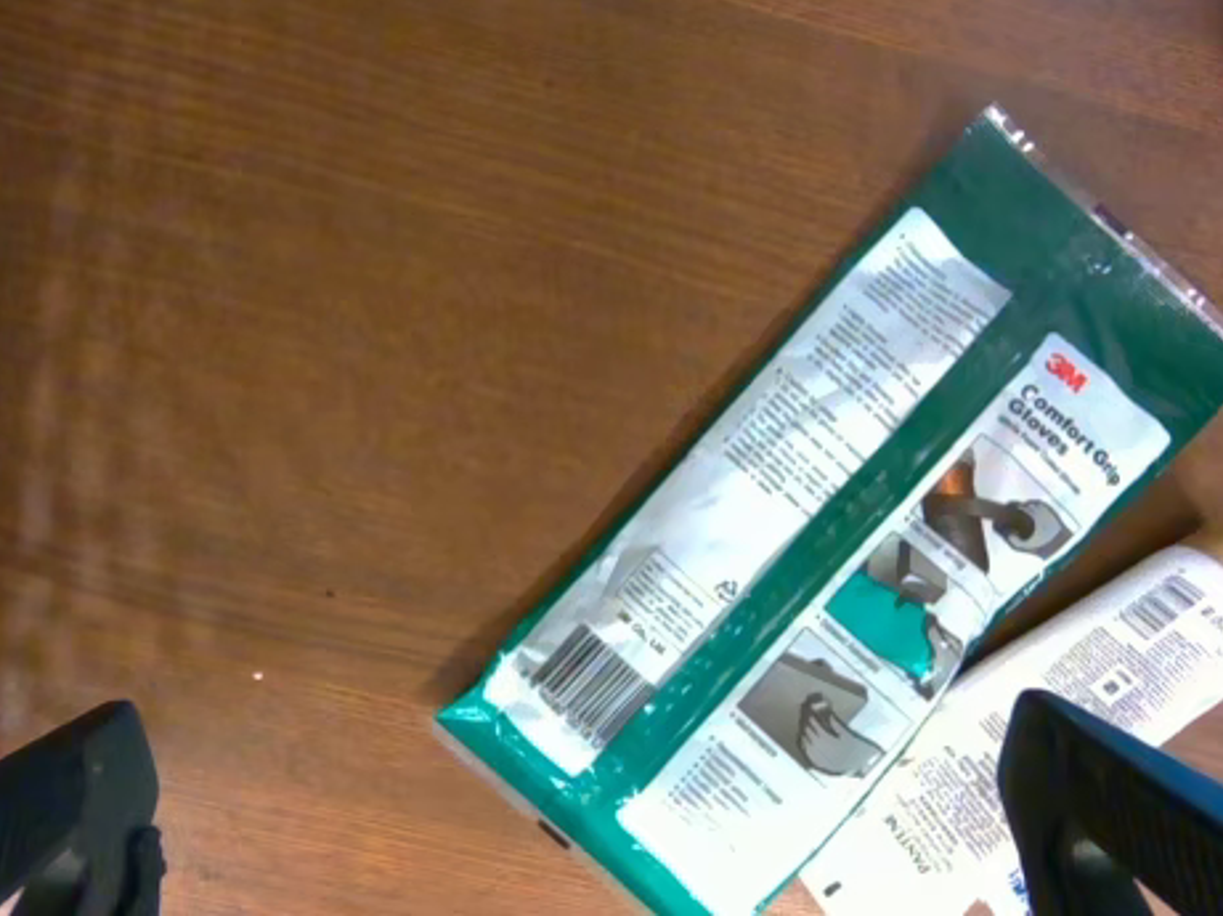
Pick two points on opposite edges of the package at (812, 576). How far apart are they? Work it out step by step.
Actual size ≈ 30.9 cm
Edge pixels: (570, 841), (1126, 235)
Size in the image = √((1126 − 570)² + (841 − 235)²) = 822 px
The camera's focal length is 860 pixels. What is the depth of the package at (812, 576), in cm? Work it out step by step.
Distance from the camera = focal length × actual size ÷ size in the image = 860 × 30.9 ÷ 822 = 32.3 cm
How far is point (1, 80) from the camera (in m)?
0.31
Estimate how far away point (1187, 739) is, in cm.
34.4
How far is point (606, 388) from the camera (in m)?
0.33
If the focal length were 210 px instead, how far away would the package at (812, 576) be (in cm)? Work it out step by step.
Distance from the camera = focal length × actual size ÷ size in the image = 210 × 30.9 ÷ 822 = 7.9 cm
